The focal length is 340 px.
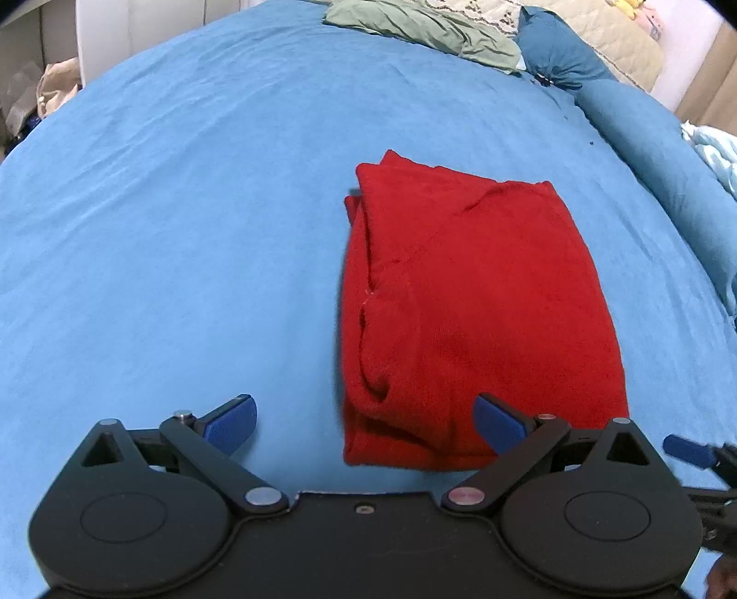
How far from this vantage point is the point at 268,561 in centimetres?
4.4

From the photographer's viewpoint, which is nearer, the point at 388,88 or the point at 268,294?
the point at 268,294

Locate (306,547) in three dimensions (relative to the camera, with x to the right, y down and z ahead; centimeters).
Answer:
(-1.0, 3.8, 4.8)

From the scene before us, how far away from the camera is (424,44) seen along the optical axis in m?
0.76

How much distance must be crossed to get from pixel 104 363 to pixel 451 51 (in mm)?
1112

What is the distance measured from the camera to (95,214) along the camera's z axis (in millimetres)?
203

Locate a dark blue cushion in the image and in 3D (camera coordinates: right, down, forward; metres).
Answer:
[556,59], at (0.723, -0.993, 0.857)

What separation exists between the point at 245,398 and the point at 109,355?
0.10 meters

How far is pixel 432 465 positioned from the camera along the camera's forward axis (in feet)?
0.55

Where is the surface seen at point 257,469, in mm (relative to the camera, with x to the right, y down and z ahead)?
(-53, 72, 151)

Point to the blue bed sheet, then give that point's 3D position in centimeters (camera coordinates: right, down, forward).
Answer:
(184,230), at (-13.0, -6.6, 21.6)

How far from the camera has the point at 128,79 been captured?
32.4 centimetres

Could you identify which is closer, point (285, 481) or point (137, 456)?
point (137, 456)

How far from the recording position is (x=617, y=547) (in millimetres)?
37

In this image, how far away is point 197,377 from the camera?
0.17 metres

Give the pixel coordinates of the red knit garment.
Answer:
(475, 313)

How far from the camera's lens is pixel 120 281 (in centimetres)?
18.2

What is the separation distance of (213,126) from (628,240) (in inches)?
22.18

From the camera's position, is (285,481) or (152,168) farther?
(152,168)

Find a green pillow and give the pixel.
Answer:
(414, 24)

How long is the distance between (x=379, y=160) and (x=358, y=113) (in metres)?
0.12

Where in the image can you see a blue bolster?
(654,137)
